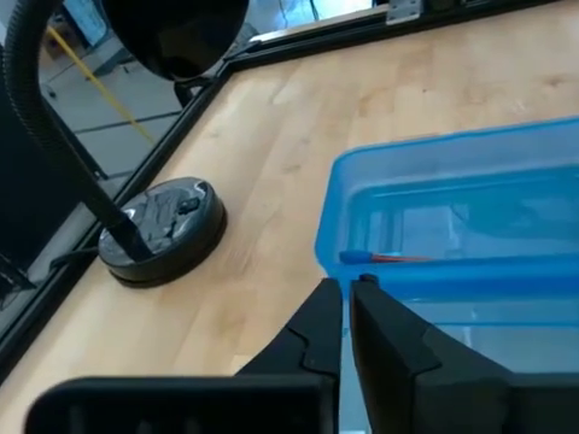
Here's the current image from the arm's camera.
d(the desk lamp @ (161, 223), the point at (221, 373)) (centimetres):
17.3
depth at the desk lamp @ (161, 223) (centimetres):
39.3
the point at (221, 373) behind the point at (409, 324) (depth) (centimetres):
20.6
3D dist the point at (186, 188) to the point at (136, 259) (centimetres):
9.7
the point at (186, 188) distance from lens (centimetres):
42.6
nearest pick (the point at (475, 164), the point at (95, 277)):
point at (475, 164)
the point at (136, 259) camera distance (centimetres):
36.6
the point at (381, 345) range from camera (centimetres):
7.3
